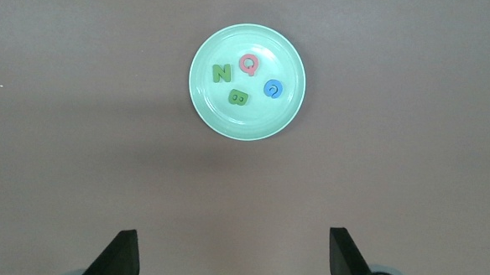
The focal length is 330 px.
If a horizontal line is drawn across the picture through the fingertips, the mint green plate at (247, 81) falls above it.
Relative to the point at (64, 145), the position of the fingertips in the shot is lower.
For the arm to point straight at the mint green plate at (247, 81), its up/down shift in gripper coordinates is 7 cm up.
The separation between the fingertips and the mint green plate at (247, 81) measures 43 cm.
